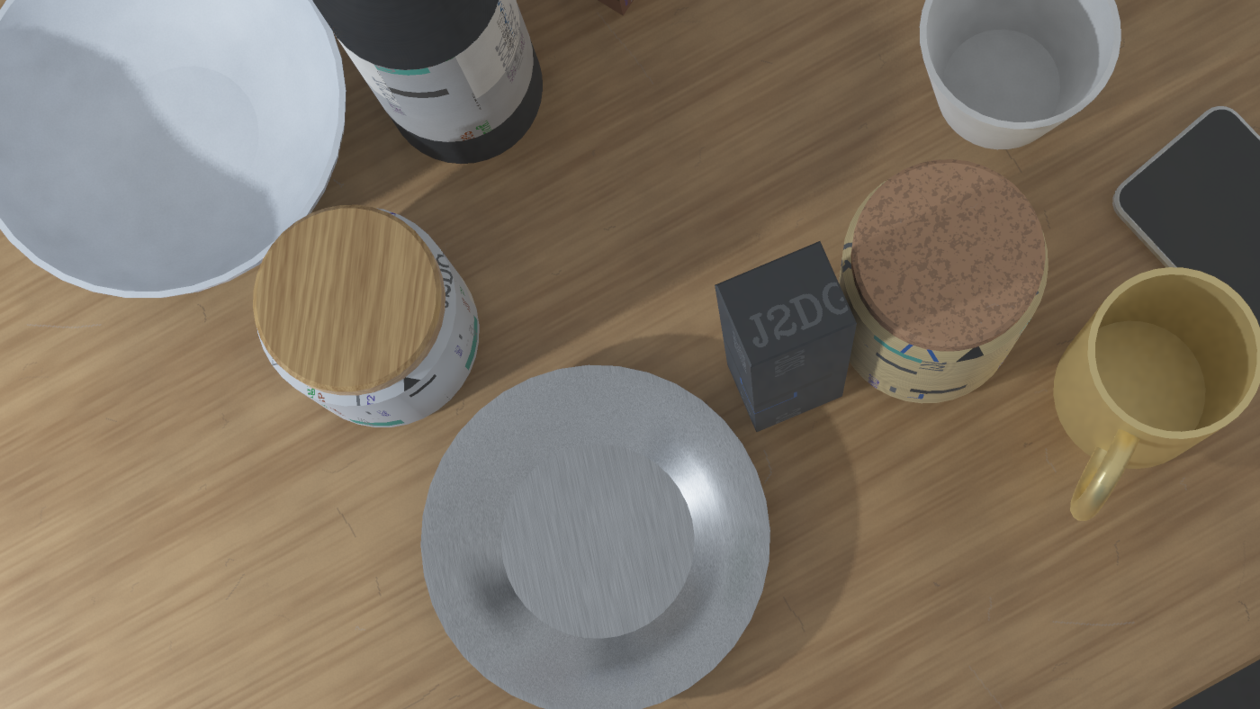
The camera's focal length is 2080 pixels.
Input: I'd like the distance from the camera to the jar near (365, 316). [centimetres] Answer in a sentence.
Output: It's about 89 cm away.
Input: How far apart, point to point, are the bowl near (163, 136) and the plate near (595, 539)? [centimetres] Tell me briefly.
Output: roughly 29 cm
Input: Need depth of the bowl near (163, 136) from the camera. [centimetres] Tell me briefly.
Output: Around 101 cm.
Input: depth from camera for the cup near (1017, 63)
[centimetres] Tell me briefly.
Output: Depth: 98 cm.
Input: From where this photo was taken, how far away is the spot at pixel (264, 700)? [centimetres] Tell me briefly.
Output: Depth: 96 cm.
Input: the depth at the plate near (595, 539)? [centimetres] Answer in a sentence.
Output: I'd estimate 96 cm.
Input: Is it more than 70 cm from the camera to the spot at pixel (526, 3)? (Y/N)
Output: Y
